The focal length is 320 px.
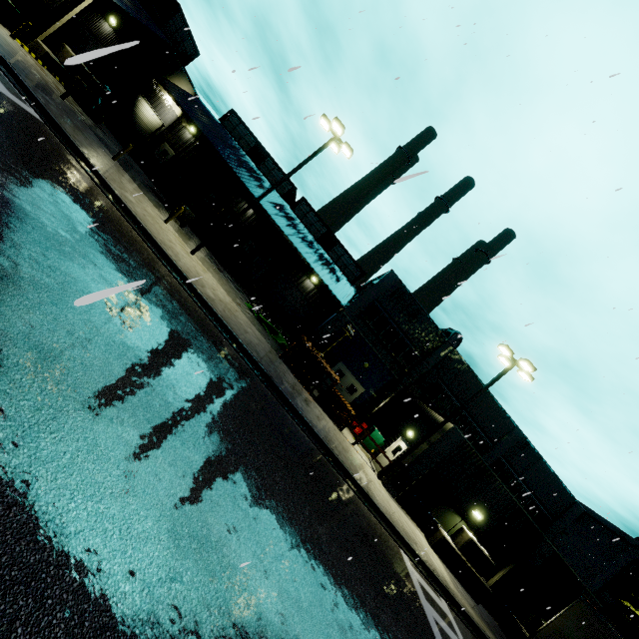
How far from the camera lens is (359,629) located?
5762 mm

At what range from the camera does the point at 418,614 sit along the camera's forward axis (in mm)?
8859

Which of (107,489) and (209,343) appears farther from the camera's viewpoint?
(209,343)

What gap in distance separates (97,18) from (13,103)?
78.5ft

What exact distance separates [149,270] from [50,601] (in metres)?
8.89

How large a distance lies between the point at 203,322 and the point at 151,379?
17.4 feet

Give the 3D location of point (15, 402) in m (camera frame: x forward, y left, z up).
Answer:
(3.24, 3.09, -0.85)

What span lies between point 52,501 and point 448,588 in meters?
15.7

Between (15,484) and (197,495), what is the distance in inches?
91.0

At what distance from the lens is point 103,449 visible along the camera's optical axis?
375 centimetres

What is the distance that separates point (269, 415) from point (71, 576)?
730 centimetres

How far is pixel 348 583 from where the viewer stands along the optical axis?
6.63m

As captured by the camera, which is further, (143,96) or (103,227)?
(143,96)

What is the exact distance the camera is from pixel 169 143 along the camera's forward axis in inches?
1228

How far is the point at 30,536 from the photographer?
257 centimetres

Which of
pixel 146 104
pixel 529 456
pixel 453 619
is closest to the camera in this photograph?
pixel 453 619

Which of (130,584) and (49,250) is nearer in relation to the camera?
(130,584)

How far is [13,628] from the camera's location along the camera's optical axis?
2.14 meters

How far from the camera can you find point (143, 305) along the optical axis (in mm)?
7621

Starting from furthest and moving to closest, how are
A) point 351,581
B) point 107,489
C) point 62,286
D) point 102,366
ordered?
point 351,581 > point 62,286 > point 102,366 > point 107,489

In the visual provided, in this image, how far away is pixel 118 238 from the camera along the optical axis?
9461 millimetres

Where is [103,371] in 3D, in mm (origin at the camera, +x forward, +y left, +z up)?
(4715, 3190, -774)

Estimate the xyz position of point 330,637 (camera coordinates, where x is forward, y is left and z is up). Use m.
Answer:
(4.91, -0.18, -4.88)
